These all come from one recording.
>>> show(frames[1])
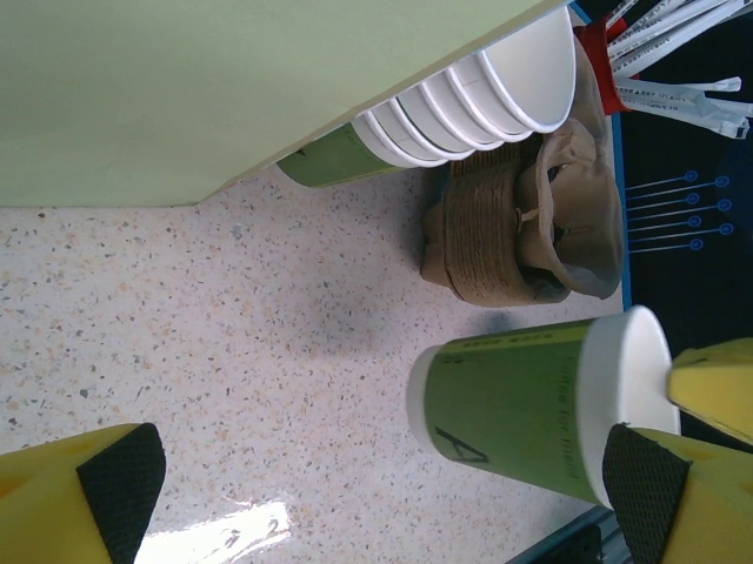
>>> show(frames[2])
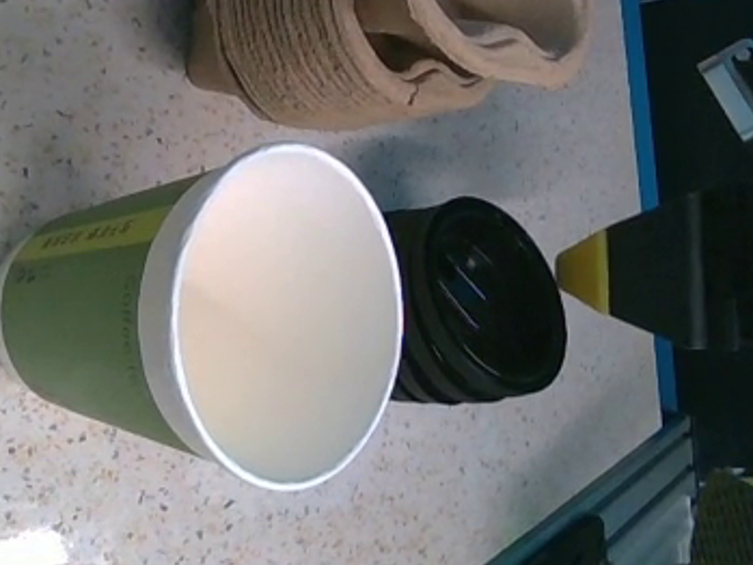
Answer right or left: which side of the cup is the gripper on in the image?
Right.
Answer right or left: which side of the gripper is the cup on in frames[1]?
Right.
